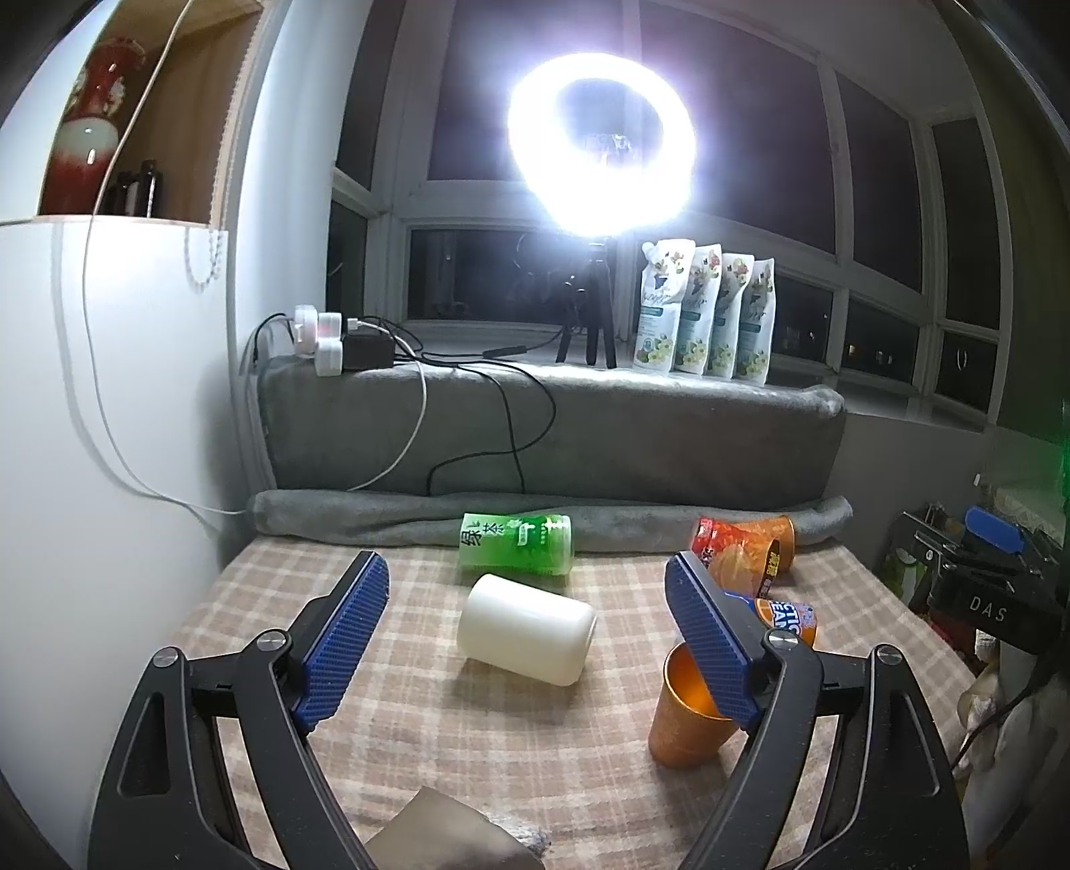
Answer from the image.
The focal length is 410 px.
Guess the length of the green cup at column 533, row 545. Roughly is fine. Approximately 4 inches.
Quick check: the green cup at column 533, row 545 wider than 1.2 inches? Return a boolean. true
How far is the white cup at column 533, row 632 from where the picture was taken? Roughly is fine. Close to 11 inches.
